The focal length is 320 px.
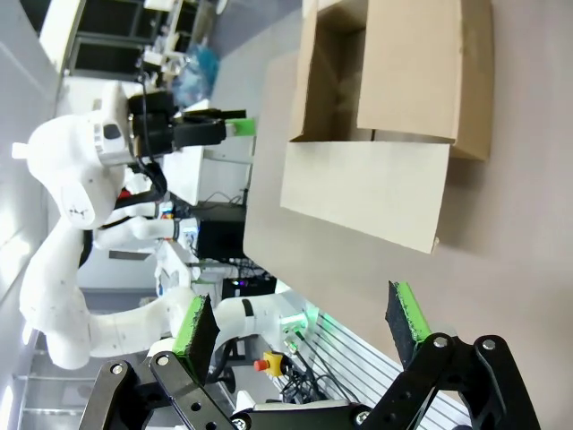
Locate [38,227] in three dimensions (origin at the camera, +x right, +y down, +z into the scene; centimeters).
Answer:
(-380.5, 8.4, 396.8)

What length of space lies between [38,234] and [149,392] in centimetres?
540.8

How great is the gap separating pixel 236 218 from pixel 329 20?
1568 mm

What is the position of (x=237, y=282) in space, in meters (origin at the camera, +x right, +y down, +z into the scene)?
(-0.340, 0.419, 2.196)

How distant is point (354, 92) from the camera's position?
1.936ft

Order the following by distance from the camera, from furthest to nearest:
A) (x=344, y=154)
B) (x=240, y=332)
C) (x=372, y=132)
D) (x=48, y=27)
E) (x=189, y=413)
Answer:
1. (x=48, y=27)
2. (x=240, y=332)
3. (x=372, y=132)
4. (x=344, y=154)
5. (x=189, y=413)

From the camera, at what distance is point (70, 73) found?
4223mm

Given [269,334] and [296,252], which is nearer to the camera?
[296,252]

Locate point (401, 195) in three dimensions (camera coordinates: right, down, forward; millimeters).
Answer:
(136, -31, 371)

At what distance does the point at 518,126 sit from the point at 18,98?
4245mm

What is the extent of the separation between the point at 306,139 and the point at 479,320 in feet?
1.43

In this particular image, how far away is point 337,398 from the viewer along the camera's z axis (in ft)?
2.59

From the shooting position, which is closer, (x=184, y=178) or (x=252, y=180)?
(x=252, y=180)

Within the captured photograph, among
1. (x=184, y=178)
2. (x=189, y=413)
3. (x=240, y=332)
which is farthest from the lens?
(x=184, y=178)

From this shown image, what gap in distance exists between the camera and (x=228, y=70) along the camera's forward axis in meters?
3.50

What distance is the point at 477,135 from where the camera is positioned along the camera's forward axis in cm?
34.1

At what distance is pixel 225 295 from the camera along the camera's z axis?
2152 mm

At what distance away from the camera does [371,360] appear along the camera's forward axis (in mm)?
695

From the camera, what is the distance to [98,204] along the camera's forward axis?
421 millimetres

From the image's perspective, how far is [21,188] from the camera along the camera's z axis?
308.9 centimetres

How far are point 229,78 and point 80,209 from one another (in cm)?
346.1

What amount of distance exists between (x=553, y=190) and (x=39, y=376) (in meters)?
4.08
